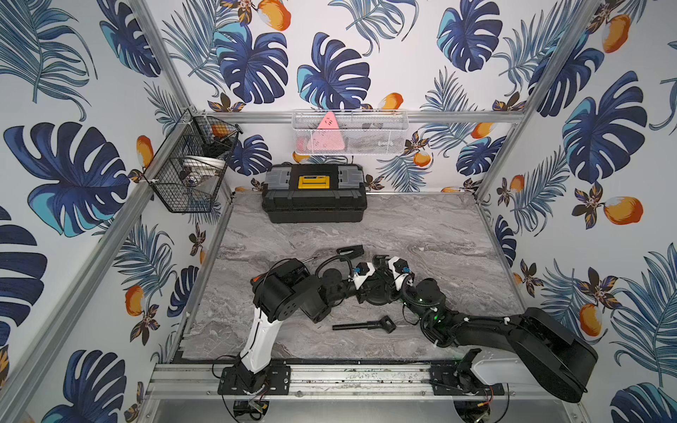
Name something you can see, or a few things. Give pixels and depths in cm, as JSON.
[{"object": "black plastic toolbox", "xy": [292, 193], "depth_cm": 99.3}, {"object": "pink triangular object", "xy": [327, 134], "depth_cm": 93.8}, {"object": "black wire basket", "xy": [185, 176], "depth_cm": 85.3}]
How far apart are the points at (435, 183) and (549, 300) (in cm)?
62.8
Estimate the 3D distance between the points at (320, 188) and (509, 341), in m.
0.758
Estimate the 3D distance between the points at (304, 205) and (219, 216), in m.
0.446
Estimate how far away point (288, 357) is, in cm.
80.5
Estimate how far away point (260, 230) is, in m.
1.117
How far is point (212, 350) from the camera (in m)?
0.815
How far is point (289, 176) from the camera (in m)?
1.058
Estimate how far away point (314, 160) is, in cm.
112.7
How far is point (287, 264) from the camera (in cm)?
61.0
